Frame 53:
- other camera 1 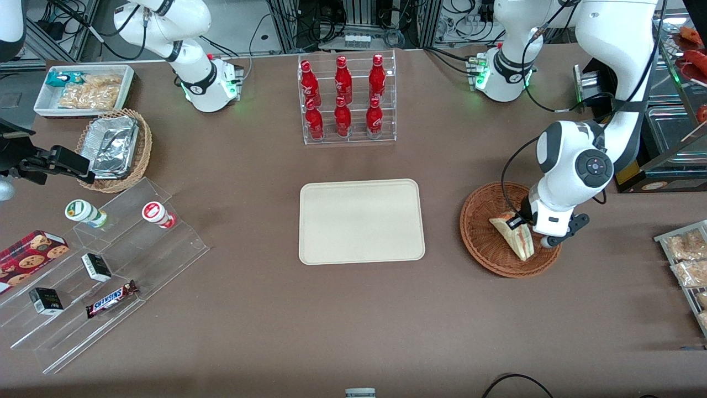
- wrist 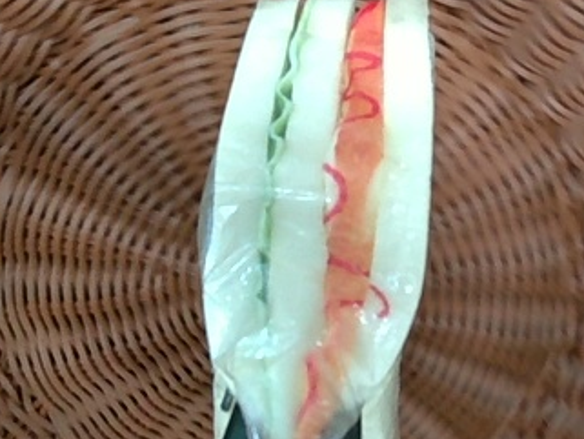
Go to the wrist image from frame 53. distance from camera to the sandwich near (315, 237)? 0.141 m
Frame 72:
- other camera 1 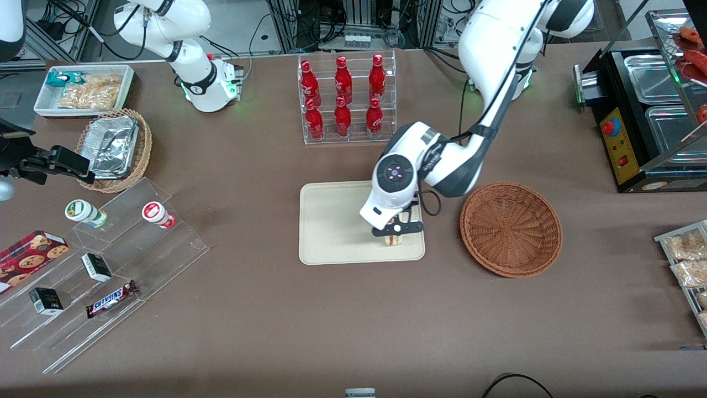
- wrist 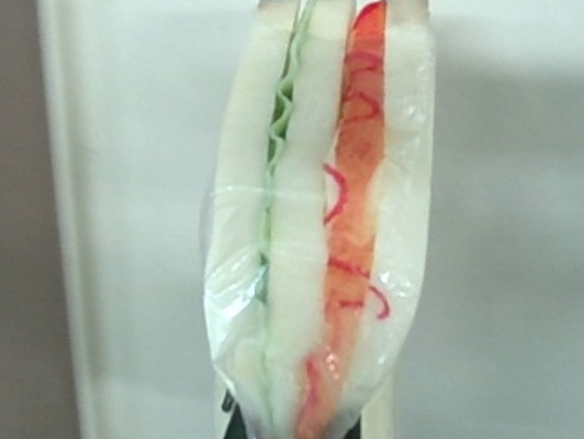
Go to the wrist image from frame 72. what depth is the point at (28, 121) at 0.270 m
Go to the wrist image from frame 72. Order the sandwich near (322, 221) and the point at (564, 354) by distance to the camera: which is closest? The sandwich near (322, 221)
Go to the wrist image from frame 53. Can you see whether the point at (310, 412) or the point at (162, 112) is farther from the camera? The point at (162, 112)
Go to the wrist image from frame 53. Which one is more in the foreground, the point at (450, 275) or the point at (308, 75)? The point at (308, 75)
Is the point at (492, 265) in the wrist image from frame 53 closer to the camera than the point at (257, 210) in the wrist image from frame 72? No
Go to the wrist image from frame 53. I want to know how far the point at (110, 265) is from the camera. 0.262 m
